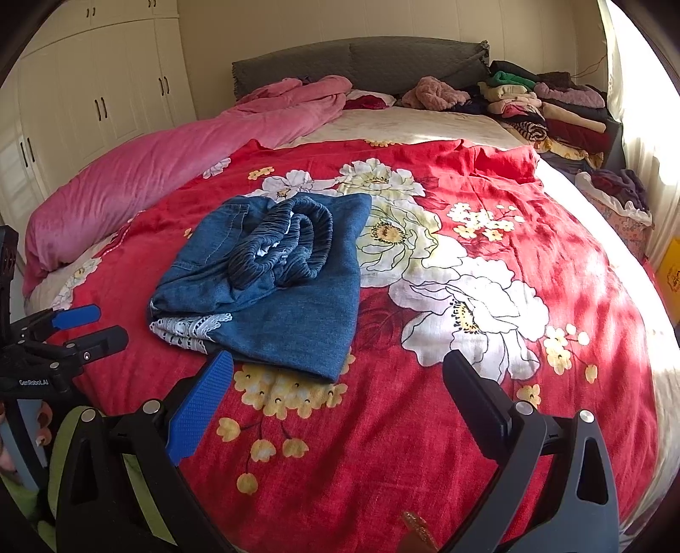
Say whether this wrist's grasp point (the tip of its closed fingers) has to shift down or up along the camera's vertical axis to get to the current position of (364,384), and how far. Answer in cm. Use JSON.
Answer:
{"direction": "down", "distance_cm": 3.5}

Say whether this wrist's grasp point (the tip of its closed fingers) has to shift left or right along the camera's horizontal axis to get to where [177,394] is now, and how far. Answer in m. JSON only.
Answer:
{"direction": "left", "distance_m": 0.057}

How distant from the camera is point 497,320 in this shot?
183 mm

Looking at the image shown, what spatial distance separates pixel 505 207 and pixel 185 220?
51.6 centimetres

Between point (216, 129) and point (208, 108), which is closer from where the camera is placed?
point (216, 129)

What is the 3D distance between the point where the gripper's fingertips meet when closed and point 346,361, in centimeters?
6.0

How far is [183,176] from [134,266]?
1.139 ft

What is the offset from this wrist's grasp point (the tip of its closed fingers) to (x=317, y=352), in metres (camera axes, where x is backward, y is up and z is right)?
(-0.041, -0.012, -0.014)

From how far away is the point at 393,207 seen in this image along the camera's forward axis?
1.070 feet

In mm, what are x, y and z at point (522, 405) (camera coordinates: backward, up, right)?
(-61, -40, 60)

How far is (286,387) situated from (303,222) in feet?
0.51

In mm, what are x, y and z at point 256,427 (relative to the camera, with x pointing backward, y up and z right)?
(-153, -101, -55)

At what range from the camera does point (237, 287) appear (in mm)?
194

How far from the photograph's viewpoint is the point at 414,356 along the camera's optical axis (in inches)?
7.00

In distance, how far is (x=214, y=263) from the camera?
198mm

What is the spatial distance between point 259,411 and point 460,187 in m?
0.42

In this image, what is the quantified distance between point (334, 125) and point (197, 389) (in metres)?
1.13

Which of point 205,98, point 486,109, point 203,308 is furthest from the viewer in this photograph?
point 205,98

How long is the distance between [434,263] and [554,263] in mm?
146

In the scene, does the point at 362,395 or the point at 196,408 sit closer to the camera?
the point at 196,408

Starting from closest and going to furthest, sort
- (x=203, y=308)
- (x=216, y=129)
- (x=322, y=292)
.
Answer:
(x=203, y=308) → (x=322, y=292) → (x=216, y=129)

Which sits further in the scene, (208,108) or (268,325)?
(208,108)

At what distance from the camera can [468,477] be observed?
110 millimetres

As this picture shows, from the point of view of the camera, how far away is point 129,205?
18.41 inches

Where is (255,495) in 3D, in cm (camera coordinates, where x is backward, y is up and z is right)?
(-11.8, -13.8, -5.2)

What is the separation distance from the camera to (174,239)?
1.180 feet

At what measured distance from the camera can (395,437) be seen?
0.14 m
